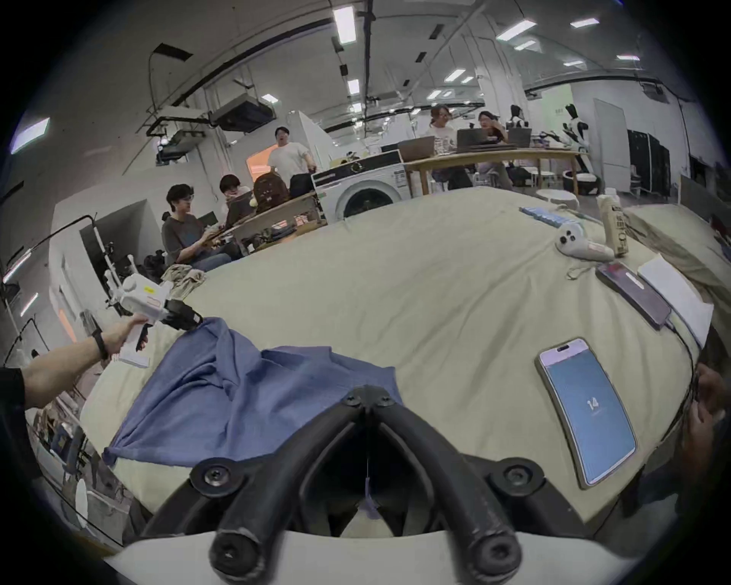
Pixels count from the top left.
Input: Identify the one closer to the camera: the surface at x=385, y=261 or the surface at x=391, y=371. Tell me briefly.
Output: The surface at x=391, y=371, by the look of it.
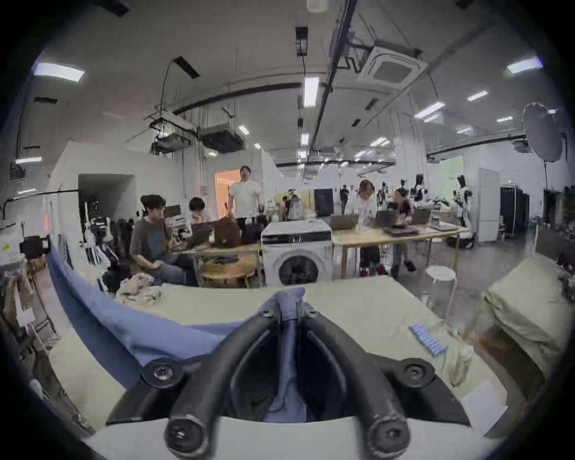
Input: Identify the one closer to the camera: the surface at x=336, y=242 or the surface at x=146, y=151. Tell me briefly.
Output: The surface at x=336, y=242, by the look of it.
